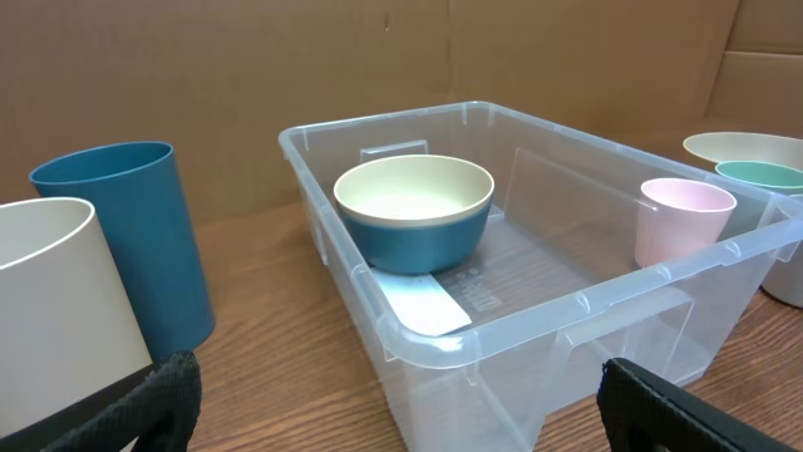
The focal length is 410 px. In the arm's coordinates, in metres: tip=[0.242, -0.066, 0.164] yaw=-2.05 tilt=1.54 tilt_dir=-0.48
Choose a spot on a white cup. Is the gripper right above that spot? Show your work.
White cup: at (70, 337)
Spot straight below the gripper: below the image
Error right in the image ≈ -0.171 m
Error up in the image ≈ 0.086 m
Image right, in the arm's axes = (cos(yaw), sin(yaw)) = (cos(-2.05), sin(-2.05)) = (-0.461, -0.887)
Image up, in the arm's axes = (-sin(yaw), cos(yaw)) = (0.887, -0.461)
Move = error right · image right + error up · image up = -0.171 · (-0.461, -0.887) + 0.086 · (0.887, -0.461) = (0.155, 0.112) m
Goal = tip + move = (0.242, -0.066) + (0.155, 0.112) = (0.397, 0.046) m
Length of the move = √(0.155² + 0.112²) = 0.191 m
Lined up (within 0.02 m)? 0.191 ≥ 0.02, so no
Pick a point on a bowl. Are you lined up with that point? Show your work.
Bowl: at (414, 199)
Spot straight below the gripper: below the image
Error right in the image ≈ 0.009 m
Error up in the image ≈ 0.364 m
Image right, in the arm's axes = (cos(yaw), sin(yaw)) = (cos(-2.05), sin(-2.05)) = (-0.461, -0.887)
Image up, in the arm's axes = (-sin(yaw), cos(yaw)) = (0.887, -0.461)
Move = error right · image right + error up · image up = 0.009 · (-0.461, -0.887) + 0.364 · (0.887, -0.461) = (0.319, -0.176) m
Goal = tip + move = (0.242, -0.066) + (0.319, -0.176) = (0.561, -0.242) m
Length of the move = √(0.319² + (-0.176)²) = 0.364 m
Lined up (within 0.02 m)? 0.364 ≥ 0.02, so no
